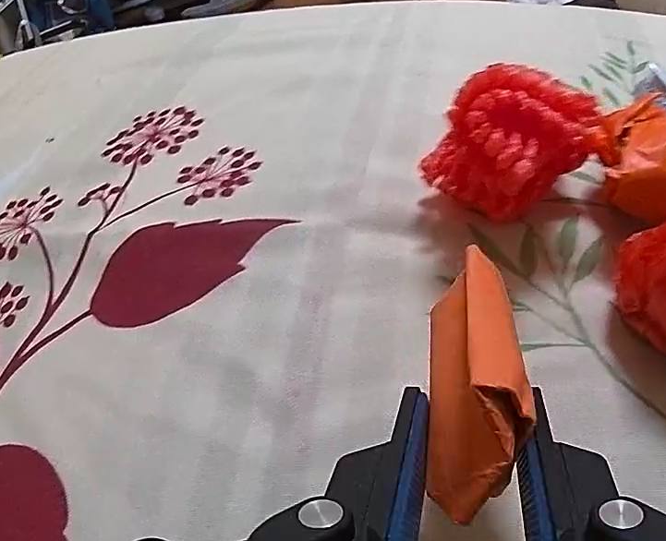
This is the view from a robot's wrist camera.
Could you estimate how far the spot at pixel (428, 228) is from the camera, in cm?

Roughly 20.7 centimeters.

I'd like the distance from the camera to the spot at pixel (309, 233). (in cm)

Depth: 21.4 centimeters.

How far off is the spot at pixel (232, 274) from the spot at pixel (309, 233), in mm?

33 millimeters

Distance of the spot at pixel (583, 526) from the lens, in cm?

It's roughly 7.0 centimeters from the lens.

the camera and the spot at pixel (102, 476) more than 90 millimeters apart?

Yes.

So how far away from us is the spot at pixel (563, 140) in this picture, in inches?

6.5 inches or so.

